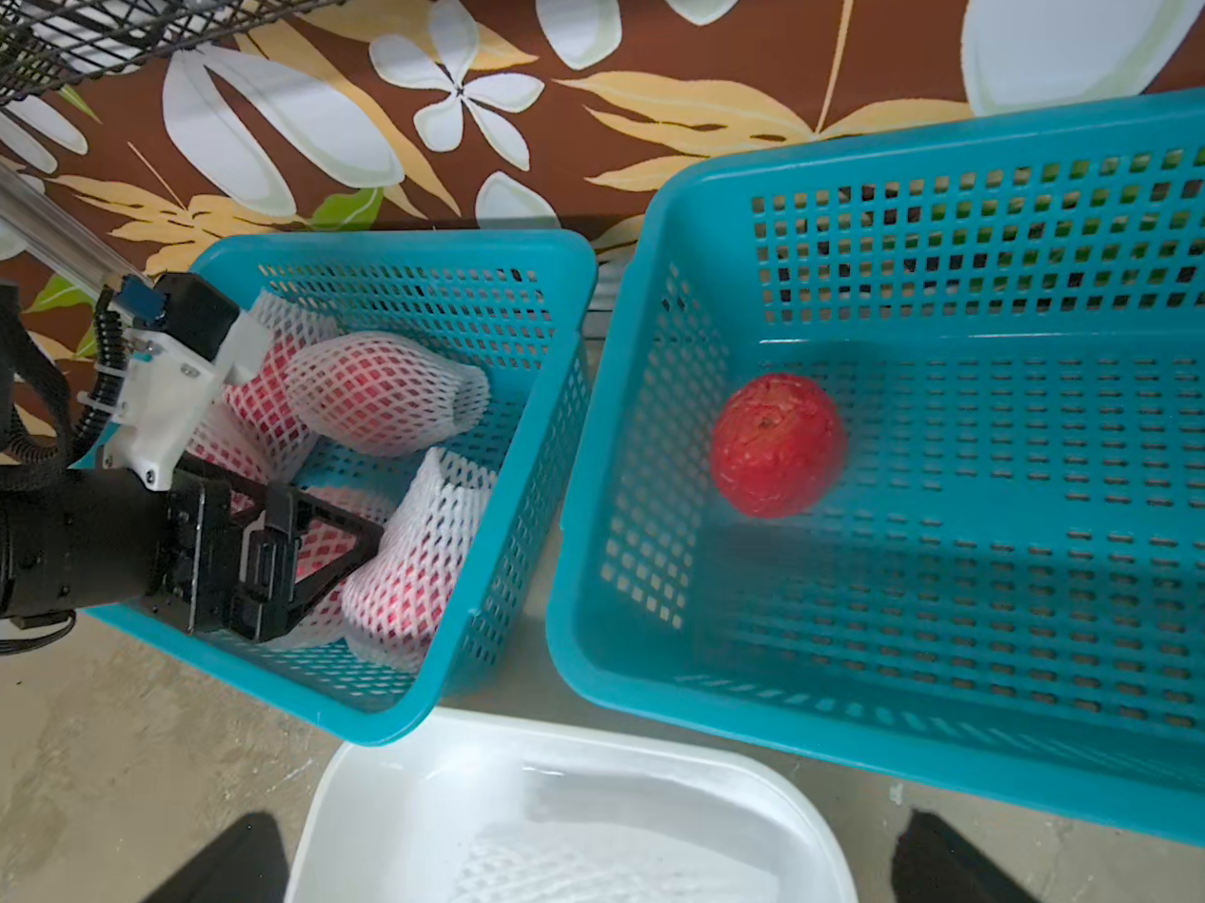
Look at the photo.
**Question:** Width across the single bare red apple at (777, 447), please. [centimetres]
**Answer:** Side to side, the width of the single bare red apple at (777, 447) is about 6.7 cm.

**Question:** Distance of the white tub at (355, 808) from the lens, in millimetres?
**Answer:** In this image, the depth of the white tub at (355, 808) is roughly 325 mm.

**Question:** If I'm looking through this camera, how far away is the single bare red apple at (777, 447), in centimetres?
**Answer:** The z-distance from the camera to the single bare red apple at (777, 447) is 30.3 cm.

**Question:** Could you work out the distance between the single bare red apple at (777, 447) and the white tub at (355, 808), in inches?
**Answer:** The single bare red apple at (777, 447) and the white tub at (355, 808) sit about 10.5 in from each other.

